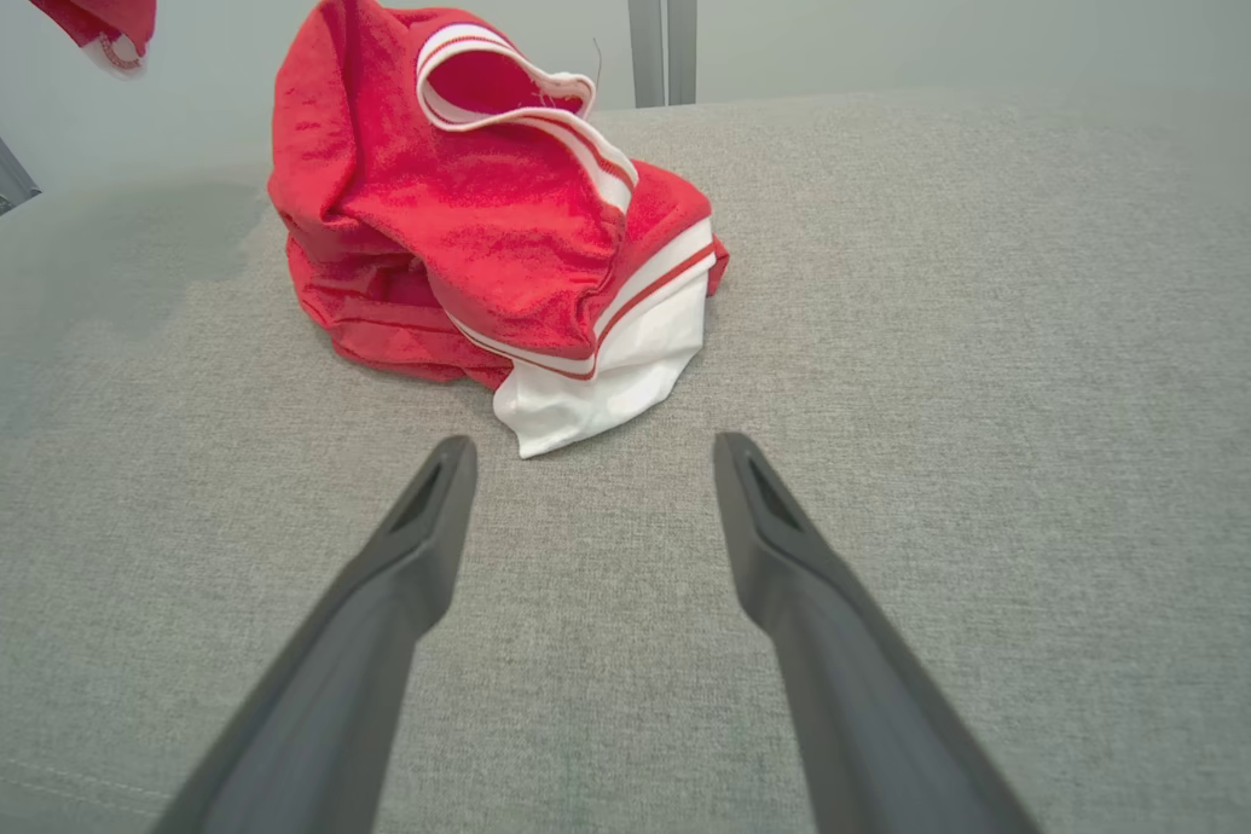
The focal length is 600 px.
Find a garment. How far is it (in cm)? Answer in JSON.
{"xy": [505, 253], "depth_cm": 19.9}
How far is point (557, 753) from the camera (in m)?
0.177
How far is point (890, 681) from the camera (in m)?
0.064
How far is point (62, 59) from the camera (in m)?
0.770
